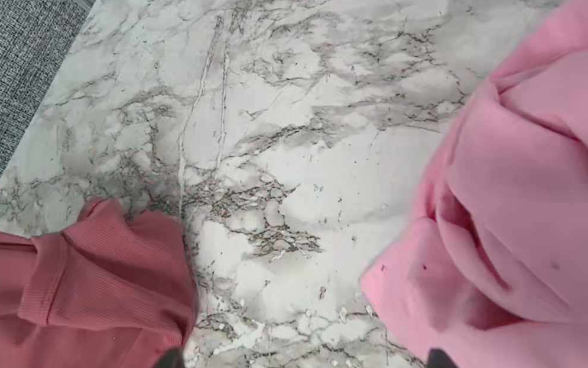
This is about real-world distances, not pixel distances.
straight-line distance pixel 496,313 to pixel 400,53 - 21.6 cm
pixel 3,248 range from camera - 32.0 cm
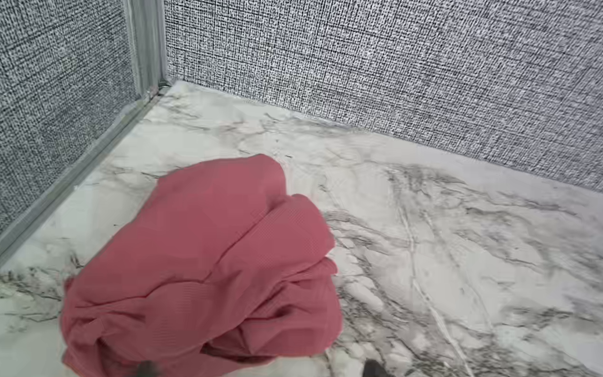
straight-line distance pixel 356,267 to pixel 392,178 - 15.4 cm
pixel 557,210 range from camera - 45.8 cm
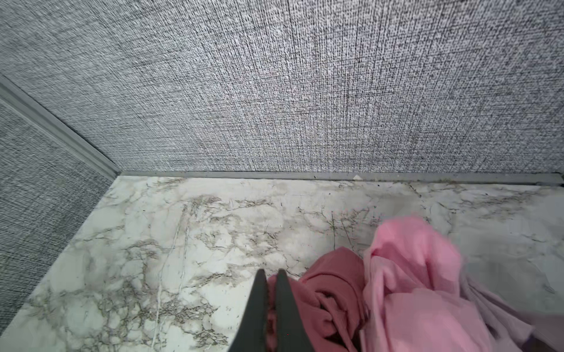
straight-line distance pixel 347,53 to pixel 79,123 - 72.1 cm
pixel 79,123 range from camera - 56.3 cm
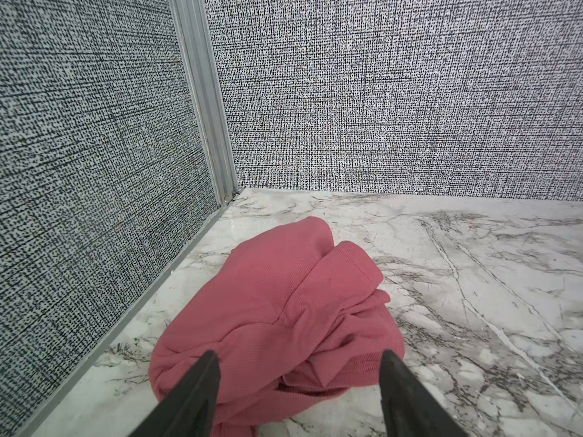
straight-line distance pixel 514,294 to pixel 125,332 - 41.0 cm
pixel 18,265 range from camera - 23.0 cm
